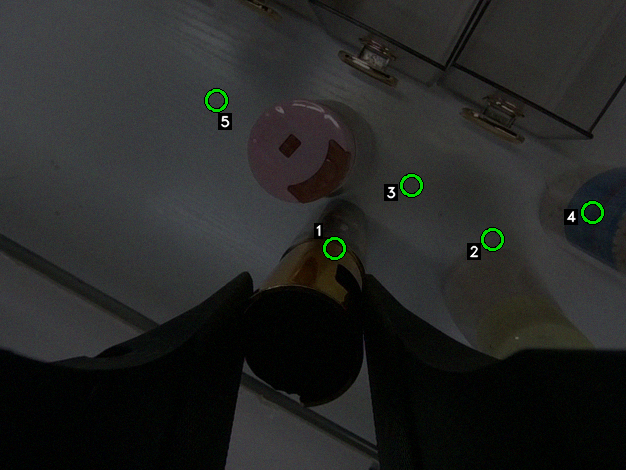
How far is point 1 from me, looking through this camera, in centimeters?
around 15.9 centimeters
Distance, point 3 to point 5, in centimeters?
around 15.2 centimeters
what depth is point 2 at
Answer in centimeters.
around 26.9 centimeters
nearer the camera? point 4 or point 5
point 4
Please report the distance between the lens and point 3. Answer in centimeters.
around 26.9 centimeters
